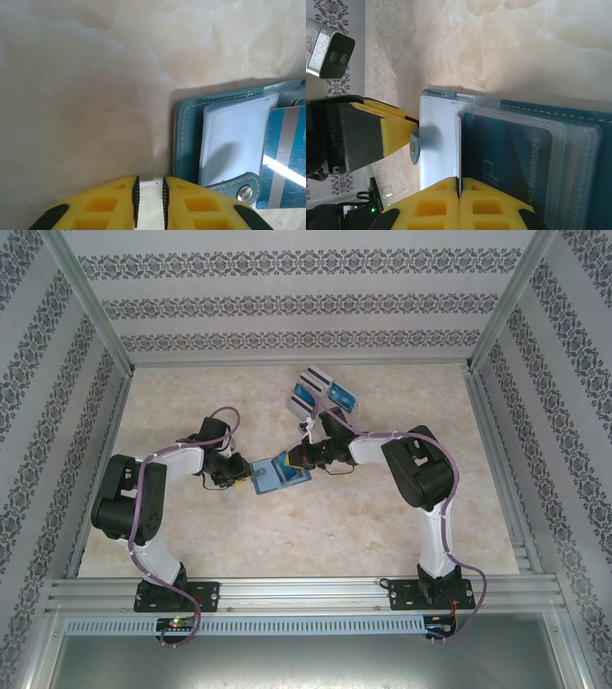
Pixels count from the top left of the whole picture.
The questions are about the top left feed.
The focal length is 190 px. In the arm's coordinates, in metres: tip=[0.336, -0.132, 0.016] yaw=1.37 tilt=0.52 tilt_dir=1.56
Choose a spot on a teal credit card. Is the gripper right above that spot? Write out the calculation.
Teal credit card: pixel (286, 158)
Spot straight below the gripper: (148, 181)
Error right in the image: about 0.094 m
Error up in the image: about -0.004 m
Image right, in the arm's axes = (cos(yaw), sin(yaw)) = (cos(1.37), sin(1.37)) = (0.199, 0.980)
Image up, in the arm's axes = (-sin(yaw), cos(yaw)) = (-0.980, 0.199)
Move = error right * image right + error up * image up = 0.094 * (0.199, 0.980) + (-0.004) * (-0.980, 0.199) = (0.023, 0.091) m
Target = tip + move = (0.336, -0.132) + (0.023, 0.091) = (0.359, -0.041) m
Length of the move = sqrt(0.023^2 + 0.091^2) = 0.094 m
Lined up (within 0.02 m)? 0.094 >= 0.02, so no
